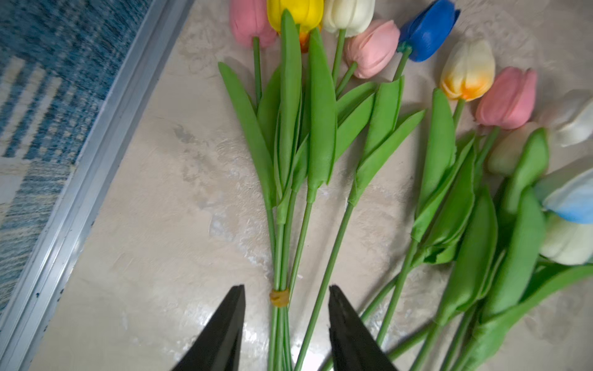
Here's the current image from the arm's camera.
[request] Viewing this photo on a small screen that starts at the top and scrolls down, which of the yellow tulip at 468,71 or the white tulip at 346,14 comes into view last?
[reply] The yellow tulip.
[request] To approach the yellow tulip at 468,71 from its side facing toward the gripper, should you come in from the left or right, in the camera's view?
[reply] Left.
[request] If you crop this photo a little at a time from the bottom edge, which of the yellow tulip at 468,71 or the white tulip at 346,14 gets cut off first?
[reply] The yellow tulip.
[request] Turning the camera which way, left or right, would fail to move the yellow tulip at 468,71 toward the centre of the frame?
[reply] Left.
